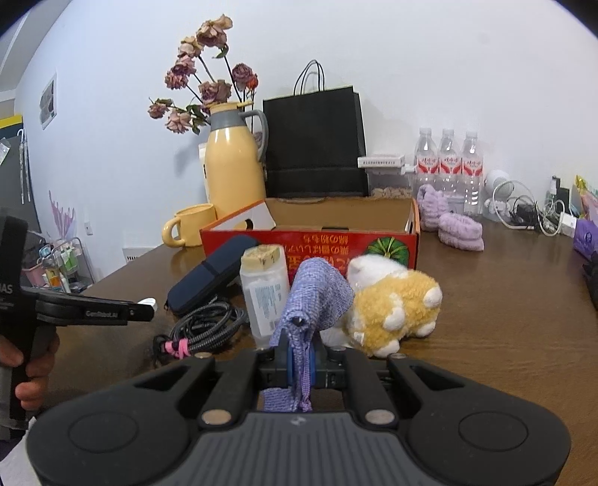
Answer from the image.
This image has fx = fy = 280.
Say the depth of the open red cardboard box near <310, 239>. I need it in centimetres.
Roughly 36 centimetres

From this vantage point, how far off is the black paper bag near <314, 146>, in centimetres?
Roughly 64 centimetres

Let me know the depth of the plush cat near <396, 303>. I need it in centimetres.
Roughly 21 centimetres

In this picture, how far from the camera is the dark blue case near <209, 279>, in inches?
Roughly 13 inches

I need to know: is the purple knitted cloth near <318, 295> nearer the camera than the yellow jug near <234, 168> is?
Yes

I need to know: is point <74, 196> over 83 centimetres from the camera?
Yes

